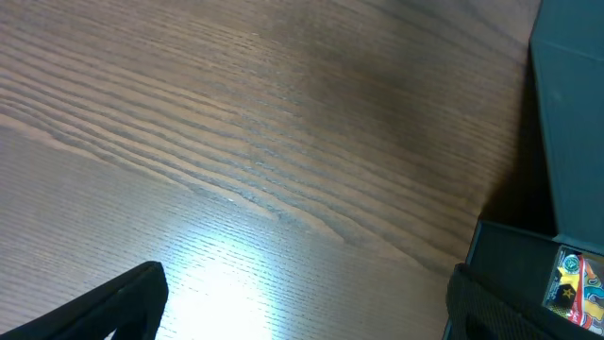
How far away is the lid from the hand's fingertips (inches)? Answer in JSON. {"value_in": 13.0}
